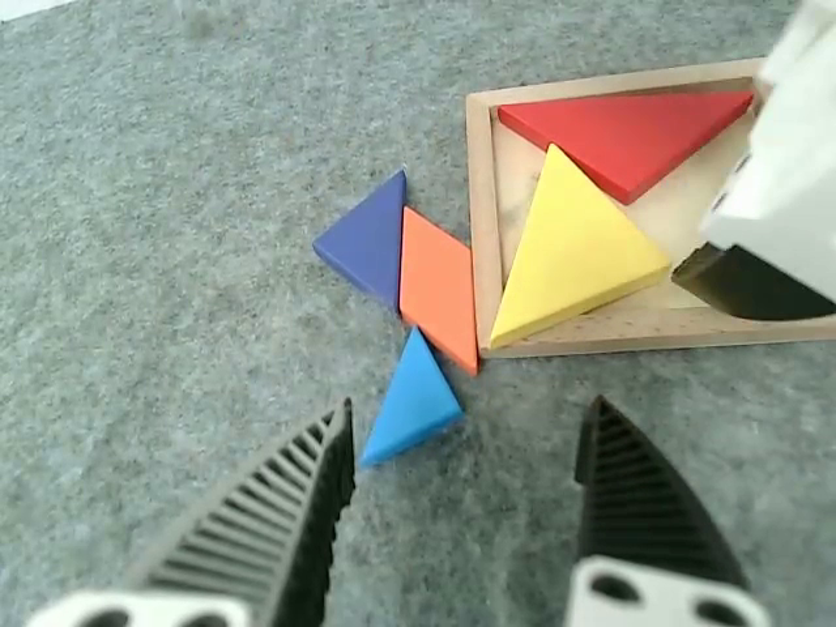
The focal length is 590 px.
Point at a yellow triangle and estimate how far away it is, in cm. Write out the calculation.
Position in the image: (571, 255)
Endpoints: (518, 245), (648, 286)
Apparent size = √((648 − 518)² + (286 − 245)²) = 136 px
Actual size ≈ 4.4 cm
Depth = focal length × actual size ÷ apparent size = 590 × 4.4 ÷ 136 = 19.1 cm
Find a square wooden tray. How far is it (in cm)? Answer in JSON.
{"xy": [482, 222], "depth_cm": 21.7}
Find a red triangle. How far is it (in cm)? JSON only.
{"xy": [627, 131], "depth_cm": 22.4}
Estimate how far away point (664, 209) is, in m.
0.209
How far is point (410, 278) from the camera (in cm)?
20.7
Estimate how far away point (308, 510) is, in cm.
9.2
